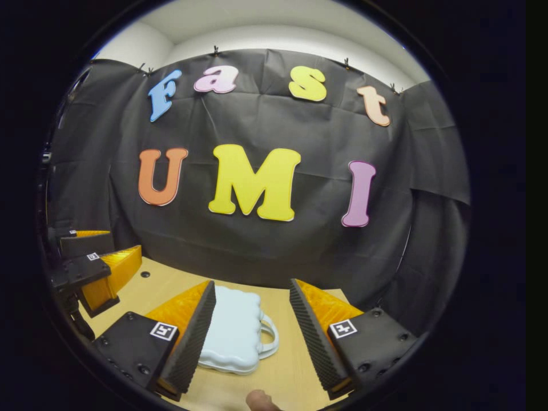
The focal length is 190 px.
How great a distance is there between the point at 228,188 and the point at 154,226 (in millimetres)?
452

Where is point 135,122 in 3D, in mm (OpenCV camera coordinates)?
(-835, -552, 588)

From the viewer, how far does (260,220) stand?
0.66 metres

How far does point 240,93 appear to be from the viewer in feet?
1.96

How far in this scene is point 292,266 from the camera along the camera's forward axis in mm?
678

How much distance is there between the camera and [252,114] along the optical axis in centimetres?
61.4

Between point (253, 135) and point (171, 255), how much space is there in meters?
0.76

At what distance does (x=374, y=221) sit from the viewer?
0.68 m

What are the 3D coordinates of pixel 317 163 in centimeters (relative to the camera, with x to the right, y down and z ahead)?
(18.2, -19.0, 63.6)

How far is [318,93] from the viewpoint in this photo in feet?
1.98

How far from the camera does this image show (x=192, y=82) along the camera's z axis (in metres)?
0.58

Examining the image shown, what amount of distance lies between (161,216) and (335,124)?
37.86 inches

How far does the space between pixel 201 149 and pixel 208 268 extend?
0.62m

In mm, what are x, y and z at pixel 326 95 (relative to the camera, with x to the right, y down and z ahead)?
(283, -604, 605)

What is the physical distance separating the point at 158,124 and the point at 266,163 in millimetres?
653

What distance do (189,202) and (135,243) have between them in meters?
0.47

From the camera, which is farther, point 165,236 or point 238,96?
point 165,236

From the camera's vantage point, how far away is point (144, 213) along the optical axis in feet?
2.11

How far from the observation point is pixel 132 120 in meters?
0.57
